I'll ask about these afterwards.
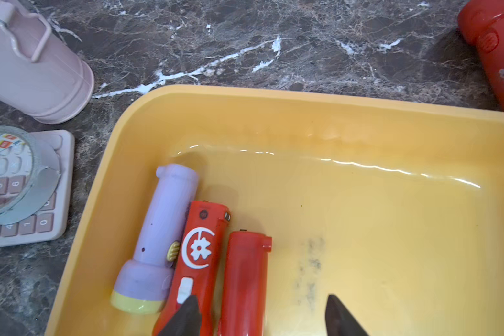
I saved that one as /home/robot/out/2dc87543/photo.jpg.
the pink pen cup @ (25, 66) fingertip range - 304 mm
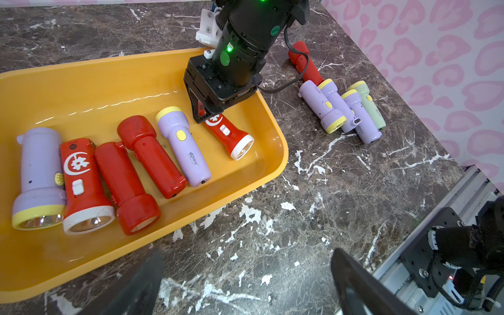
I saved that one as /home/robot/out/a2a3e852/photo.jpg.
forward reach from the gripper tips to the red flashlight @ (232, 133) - 212 mm
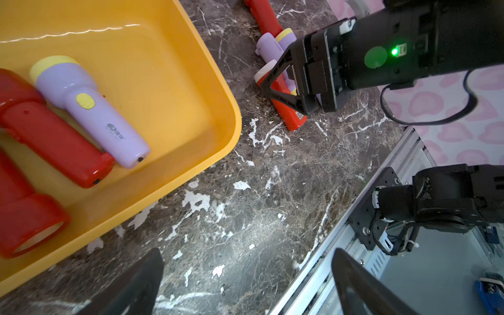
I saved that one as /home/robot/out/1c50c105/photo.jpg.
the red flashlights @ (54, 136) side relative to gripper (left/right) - left
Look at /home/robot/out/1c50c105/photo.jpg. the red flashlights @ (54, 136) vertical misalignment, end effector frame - up: 28 mm
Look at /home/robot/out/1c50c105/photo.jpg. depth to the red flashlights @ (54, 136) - 167 mm
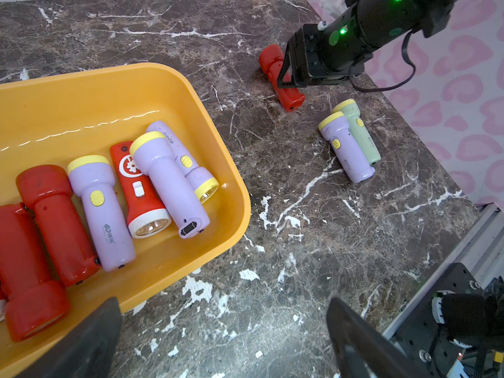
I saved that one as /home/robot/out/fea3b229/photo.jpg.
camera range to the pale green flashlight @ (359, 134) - 374 mm
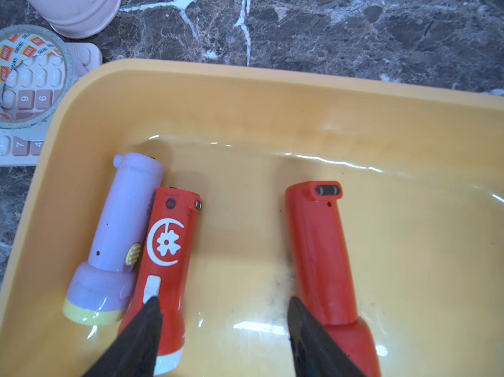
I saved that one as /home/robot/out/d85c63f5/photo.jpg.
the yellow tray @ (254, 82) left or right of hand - right
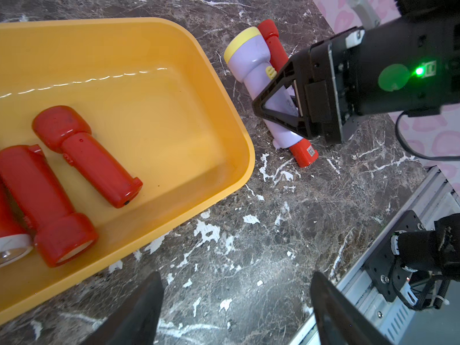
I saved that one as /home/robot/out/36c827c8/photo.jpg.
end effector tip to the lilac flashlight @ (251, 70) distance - 183 mm
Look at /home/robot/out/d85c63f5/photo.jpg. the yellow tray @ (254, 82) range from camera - 125 mm
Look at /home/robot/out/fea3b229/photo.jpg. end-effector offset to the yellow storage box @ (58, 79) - left: 184 mm; up: 83 mm; forward: 202 mm
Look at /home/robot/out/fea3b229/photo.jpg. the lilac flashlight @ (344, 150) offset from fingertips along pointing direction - 290 mm
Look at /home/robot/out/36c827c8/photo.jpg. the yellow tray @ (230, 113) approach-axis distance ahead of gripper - 205 mm
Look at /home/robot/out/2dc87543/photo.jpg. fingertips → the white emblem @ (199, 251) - 102 mm
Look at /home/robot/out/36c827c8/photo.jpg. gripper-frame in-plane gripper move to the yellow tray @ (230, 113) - left: 8 mm; up: 35 mm
